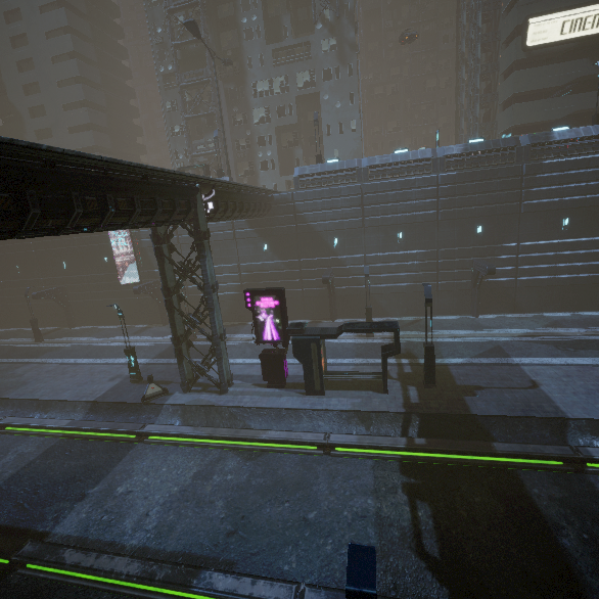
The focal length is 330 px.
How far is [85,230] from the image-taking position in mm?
11133

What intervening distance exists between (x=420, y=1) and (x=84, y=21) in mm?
52827

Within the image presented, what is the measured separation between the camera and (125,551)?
38.5 feet

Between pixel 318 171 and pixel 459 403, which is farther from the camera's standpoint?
pixel 318 171

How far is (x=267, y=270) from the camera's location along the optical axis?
102 ft

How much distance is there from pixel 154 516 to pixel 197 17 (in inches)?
1946

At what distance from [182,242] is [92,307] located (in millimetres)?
14185

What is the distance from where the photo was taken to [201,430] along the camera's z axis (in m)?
16.9

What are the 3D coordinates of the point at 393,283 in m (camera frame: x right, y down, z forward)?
(8.33, -1.45, 29.36)

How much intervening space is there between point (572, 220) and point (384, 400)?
21.6 meters

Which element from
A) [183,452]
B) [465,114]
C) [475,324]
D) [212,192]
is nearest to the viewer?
[183,452]

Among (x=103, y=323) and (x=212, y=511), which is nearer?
(x=212, y=511)

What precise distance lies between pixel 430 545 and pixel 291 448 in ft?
22.2

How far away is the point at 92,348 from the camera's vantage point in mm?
29839

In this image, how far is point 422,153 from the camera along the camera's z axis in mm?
26688

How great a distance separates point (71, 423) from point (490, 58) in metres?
55.7

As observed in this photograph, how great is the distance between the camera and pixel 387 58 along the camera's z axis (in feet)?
191

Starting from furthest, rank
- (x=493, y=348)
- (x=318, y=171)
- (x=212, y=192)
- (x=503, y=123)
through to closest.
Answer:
(x=503, y=123) → (x=318, y=171) → (x=493, y=348) → (x=212, y=192)

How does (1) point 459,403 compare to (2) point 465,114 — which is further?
(2) point 465,114

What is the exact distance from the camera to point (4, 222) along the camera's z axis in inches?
307

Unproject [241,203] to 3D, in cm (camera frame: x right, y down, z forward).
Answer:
(-398, -658, 2225)

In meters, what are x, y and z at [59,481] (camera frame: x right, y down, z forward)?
(-11.27, 8.56, 15.32)

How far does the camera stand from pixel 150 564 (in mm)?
10454
